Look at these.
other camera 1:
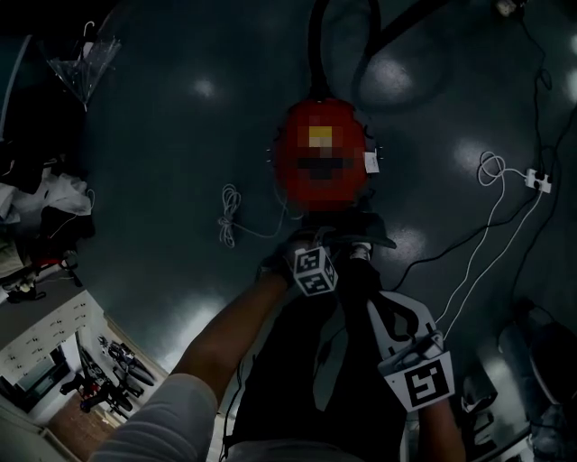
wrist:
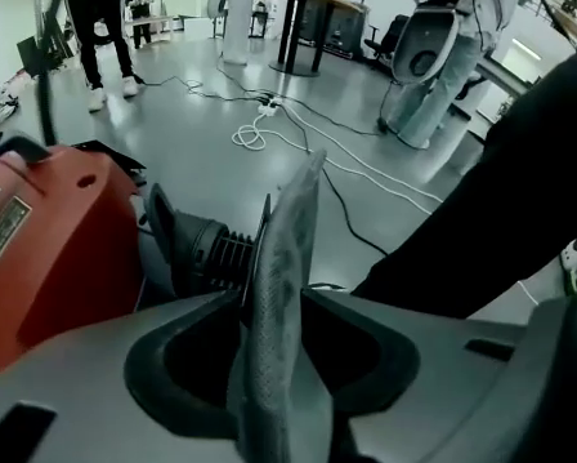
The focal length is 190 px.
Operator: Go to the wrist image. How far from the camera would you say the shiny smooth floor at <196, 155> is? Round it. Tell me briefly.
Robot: Looks like 0.71 metres.
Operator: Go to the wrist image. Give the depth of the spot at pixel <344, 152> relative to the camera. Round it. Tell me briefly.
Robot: Maybe 0.92 metres.
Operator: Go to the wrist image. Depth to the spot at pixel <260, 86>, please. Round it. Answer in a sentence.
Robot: Its depth is about 1.21 metres.
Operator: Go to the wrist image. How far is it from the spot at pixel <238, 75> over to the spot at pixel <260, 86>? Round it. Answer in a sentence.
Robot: I'd say 0.33 metres.
